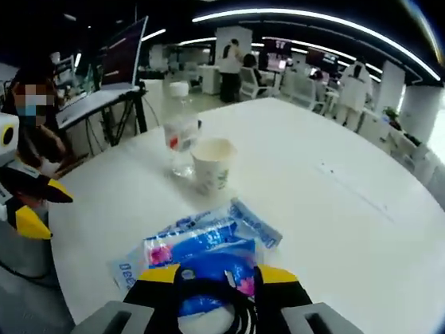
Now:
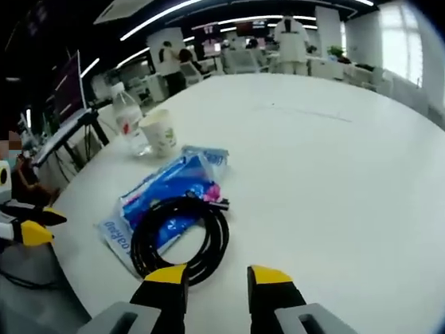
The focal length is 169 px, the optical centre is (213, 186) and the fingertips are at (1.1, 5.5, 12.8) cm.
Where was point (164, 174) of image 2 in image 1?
[205, 234]
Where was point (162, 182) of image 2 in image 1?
[200, 246]
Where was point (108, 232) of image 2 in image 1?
[121, 274]
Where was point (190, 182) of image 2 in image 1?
[232, 261]
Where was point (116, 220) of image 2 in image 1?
[133, 263]
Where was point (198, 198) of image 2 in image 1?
[236, 288]
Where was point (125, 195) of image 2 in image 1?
[151, 238]
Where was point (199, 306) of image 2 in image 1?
out of view
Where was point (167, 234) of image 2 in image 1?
[191, 308]
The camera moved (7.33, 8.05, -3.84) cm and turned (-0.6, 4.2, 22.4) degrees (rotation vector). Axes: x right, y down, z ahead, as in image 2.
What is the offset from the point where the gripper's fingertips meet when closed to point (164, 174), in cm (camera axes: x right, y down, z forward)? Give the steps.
Same point in image 1: (205, 234)
Lens distortion: small
Corrected for the turn = (205, 234) rotated by (0.6, -4.2, -22.4) degrees = (211, 234)
Shift in y = 234 - 174 = 60 px
Pixels from centre = 234 - 186 = 48 px
Depth = (focal length * move down - pixels from centre * move ahead) / shift = (169 * 8.05 - 48 * (-3.84)) / 60 = (1360.45 - (-184.32)) / 60 = 1544.77 / 60 = 25.7 cm
Right of the camera ≈ -7.7 cm
Down from the camera ≈ -2.0 cm
From the fingertips = (right, down, depth) - fingertips = (-7.7, -2.0, 25.7) - (1.1, 5.5, 12.8) = (-8.8, -7.5, 12.9) cm
Between the fingers? no
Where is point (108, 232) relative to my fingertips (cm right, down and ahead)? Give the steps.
Same point in image 1: (121, 274)
Lens distortion: too large to triangulate
Estimated depth ≈ 19.2 cm
Right of the camera ≈ -14.2 cm
Down from the camera ≈ 6.2 cm
From the fingertips = (right, down, depth) - fingertips = (-14.2, 6.2, 19.2) - (1.1, 5.5, 12.8) = (-15.3, 0.7, 6.4) cm
Between the fingers? no
